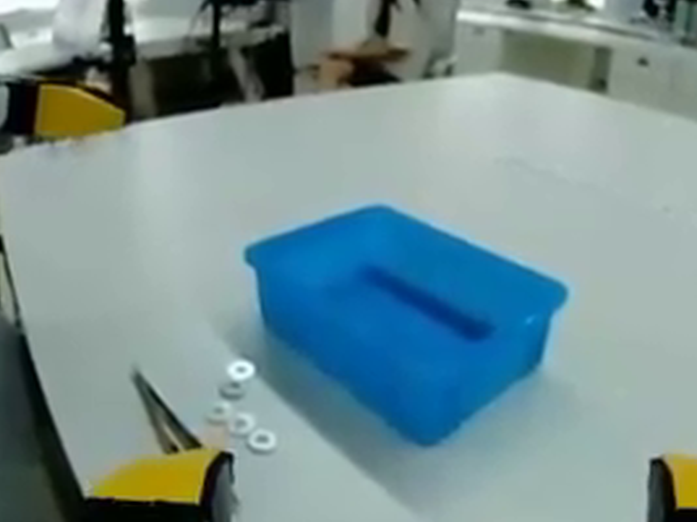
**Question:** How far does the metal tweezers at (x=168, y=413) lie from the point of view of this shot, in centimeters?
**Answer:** 29.0 cm.

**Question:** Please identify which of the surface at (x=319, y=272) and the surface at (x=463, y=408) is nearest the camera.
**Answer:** The surface at (x=463, y=408).

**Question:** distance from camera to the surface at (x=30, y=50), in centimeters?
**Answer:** 86.6 cm.

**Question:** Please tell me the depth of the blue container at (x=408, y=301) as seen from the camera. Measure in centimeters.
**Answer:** 38.5 cm.

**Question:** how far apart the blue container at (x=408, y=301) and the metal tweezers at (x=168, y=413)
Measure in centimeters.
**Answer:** 18.1 cm.

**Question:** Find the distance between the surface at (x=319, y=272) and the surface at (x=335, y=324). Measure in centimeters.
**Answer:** 10.1 cm.

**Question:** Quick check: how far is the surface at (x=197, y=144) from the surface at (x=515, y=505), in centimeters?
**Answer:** 61.8 cm.

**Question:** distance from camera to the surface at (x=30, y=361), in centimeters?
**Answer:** 33.6 cm.

